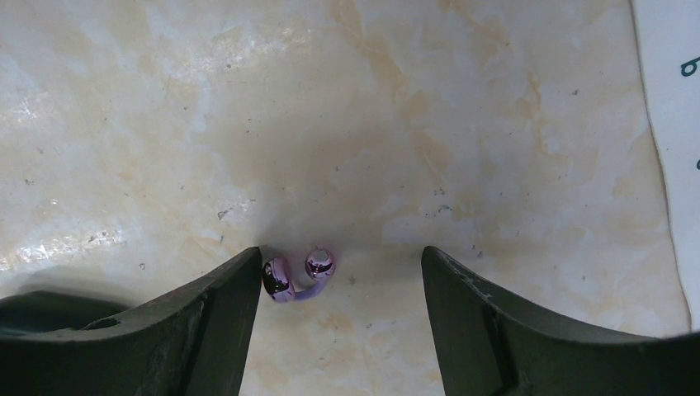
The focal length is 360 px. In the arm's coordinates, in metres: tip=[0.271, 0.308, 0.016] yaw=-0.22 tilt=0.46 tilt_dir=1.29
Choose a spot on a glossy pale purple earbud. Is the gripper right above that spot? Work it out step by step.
Glossy pale purple earbud: at (319, 266)
Spot straight below the gripper: (340, 248)
Error right in the picture ≈ -0.009 m
Error up in the picture ≈ -0.005 m
Picture right, in the arm's axes = (cos(yaw), sin(yaw)) = (cos(-0.22), sin(-0.22)) = (0.976, -0.218)
Picture up, in the arm's axes = (-sin(yaw), cos(yaw)) = (0.218, 0.976)
Move = error right · picture right + error up · picture up = -0.009 · (0.976, -0.218) + (-0.005) · (0.218, 0.976) = (-0.010, -0.003) m
Target = tip + move = (0.271, 0.308) + (-0.010, -0.003) = (0.261, 0.305) m
Distance to move = √((-0.010)² + (-0.003)²) = 0.010 m
Lined up (within 0.02 m)? 0.010 < 0.02, so yes
